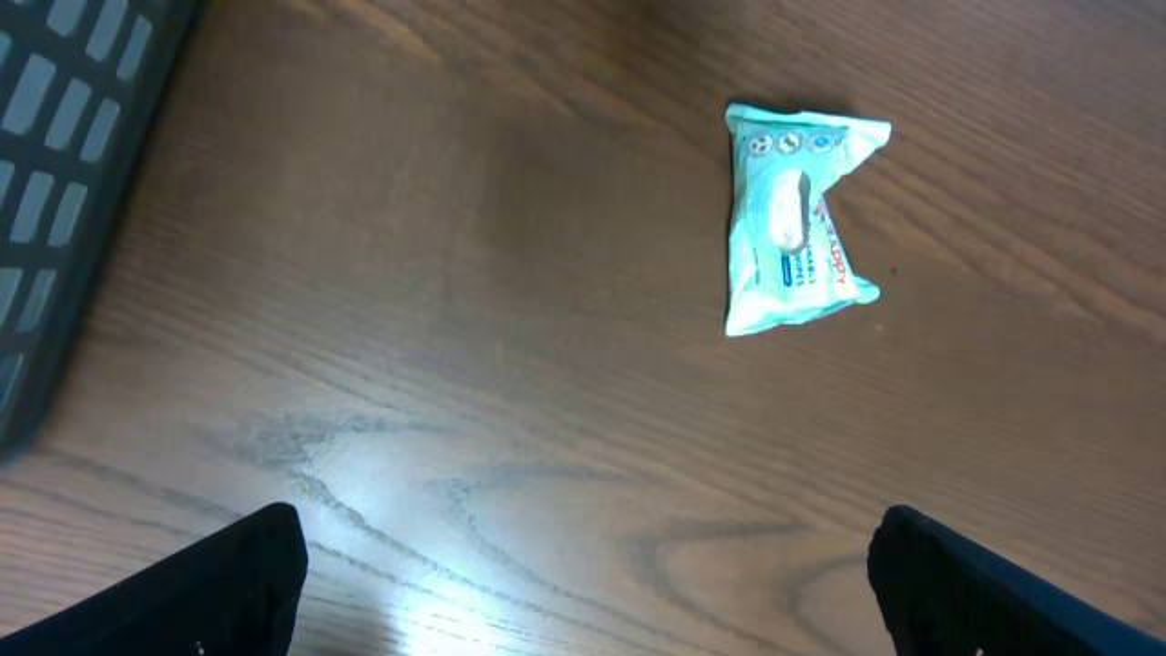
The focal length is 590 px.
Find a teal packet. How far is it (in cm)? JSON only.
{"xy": [795, 283], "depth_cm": 33.5}
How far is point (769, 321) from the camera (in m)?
0.343
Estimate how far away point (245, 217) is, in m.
0.295
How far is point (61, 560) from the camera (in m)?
0.283
